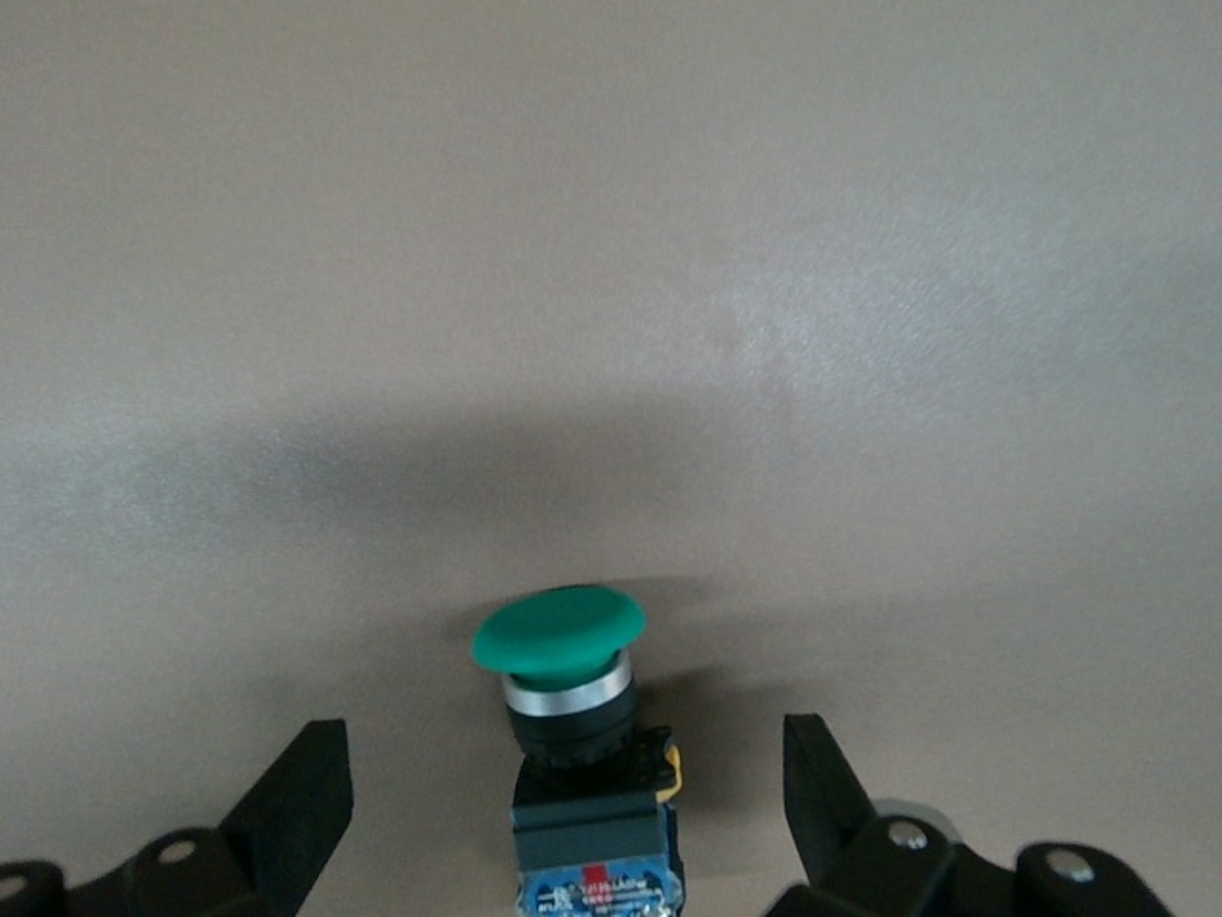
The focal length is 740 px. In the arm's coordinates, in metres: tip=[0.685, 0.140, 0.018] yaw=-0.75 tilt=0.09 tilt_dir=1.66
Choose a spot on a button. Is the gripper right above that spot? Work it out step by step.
Button: at (558, 642)
Where the gripper would land: (566, 730)
Error right in the image ≈ -0.001 m
Error up in the image ≈ 0.019 m
Image right, in the arm's axes = (cos(yaw), sin(yaw)) = (cos(-0.75), sin(-0.75)) = (0.732, -0.682)
Image up, in the arm's axes = (-sin(yaw), cos(yaw)) = (0.682, 0.732)
Move = error right × image right + error up × image up = -0.001 × (0.732, -0.682) + 0.019 × (0.682, 0.732) = (0.012, 0.015) m
Target = tip + move = (0.685, 0.140) + (0.012, 0.015) = (0.697, 0.155) m
Length of the move = √(0.012² + 0.015²) = 0.019 m
Lined up (within 0.02 m)? 0.019 < 0.02, so yes
